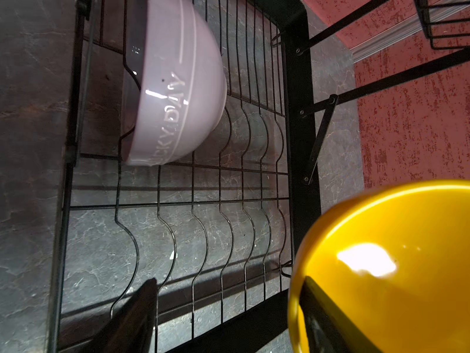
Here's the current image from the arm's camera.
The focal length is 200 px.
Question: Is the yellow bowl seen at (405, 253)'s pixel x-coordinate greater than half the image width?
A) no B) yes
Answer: B

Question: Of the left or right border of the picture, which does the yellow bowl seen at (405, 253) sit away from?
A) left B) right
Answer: A

